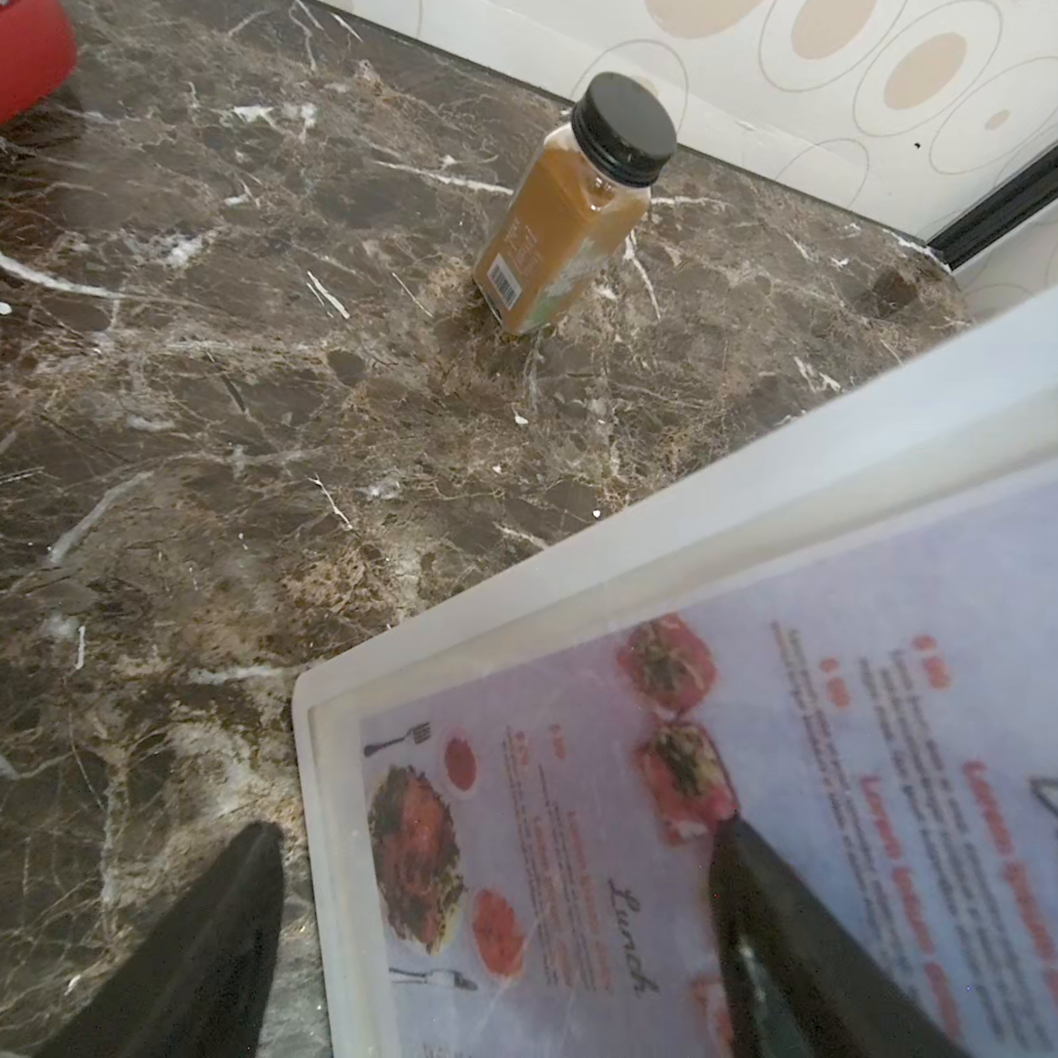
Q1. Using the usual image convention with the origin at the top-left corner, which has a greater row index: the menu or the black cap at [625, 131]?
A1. the menu

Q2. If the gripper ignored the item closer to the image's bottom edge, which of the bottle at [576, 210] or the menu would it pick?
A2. the bottle

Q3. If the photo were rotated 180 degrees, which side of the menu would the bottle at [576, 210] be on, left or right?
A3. right

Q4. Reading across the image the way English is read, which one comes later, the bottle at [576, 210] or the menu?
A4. the menu

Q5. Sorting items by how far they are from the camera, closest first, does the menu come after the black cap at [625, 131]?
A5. no

